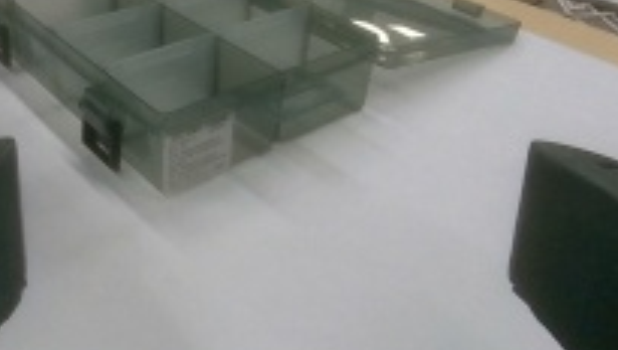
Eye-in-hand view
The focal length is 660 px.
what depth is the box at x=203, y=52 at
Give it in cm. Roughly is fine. 30 centimetres
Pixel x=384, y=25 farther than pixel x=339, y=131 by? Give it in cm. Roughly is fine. 10 centimetres
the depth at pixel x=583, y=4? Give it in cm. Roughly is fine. 219 centimetres
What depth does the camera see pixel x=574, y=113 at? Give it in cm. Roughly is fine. 37 centimetres
